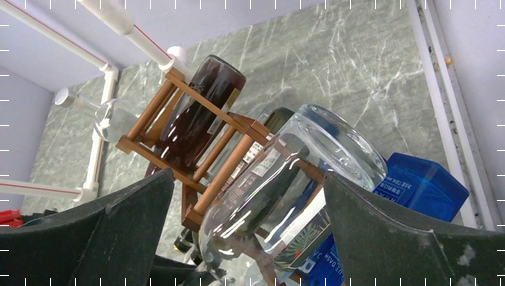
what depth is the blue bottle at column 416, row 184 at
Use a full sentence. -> Along the camera's viewing axis, the blue bottle at column 416, row 184 is 245 millimetres out.
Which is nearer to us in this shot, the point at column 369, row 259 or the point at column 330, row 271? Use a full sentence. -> Between the point at column 330, row 271 and the point at column 369, row 259, the nearer to the camera turns out to be the point at column 369, row 259.
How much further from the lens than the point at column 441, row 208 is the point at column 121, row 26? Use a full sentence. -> Measured from the camera, the point at column 121, row 26 sits behind the point at column 441, row 208 by 107 millimetres.
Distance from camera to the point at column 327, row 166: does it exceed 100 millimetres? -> yes
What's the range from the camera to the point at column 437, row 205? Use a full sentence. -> The distance between the lens and the point at column 437, row 205 is 246 millimetres.
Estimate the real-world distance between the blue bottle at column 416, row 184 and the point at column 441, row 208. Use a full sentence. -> From the blue bottle at column 416, row 184 to the point at column 441, row 208 it is 34 millimetres.
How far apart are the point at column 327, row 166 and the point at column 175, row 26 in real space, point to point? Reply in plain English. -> Straight-line distance, the point at column 327, row 166 to the point at column 175, row 26: 607 millimetres.
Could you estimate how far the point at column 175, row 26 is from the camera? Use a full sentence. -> Relative to the camera, the point at column 175, row 26 sits at a depth of 647 millimetres.
